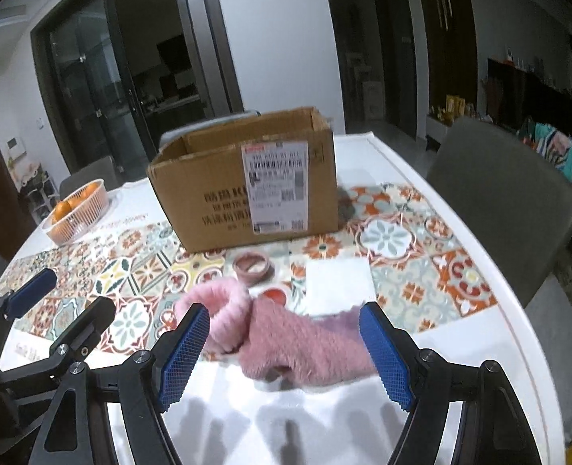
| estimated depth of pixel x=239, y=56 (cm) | 110.5 |
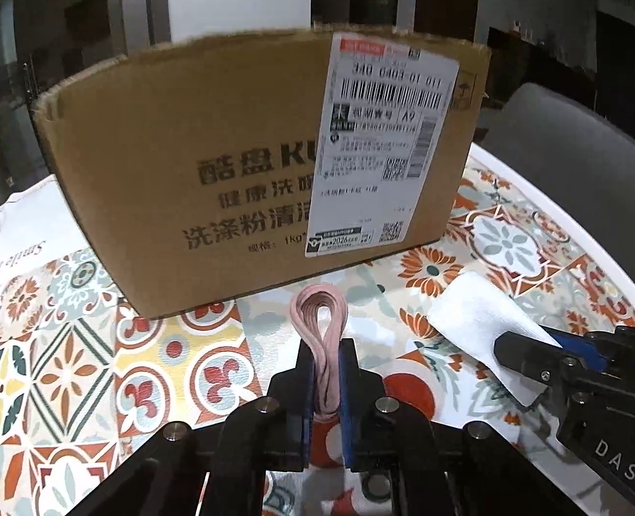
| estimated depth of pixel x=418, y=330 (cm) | 16.9 |
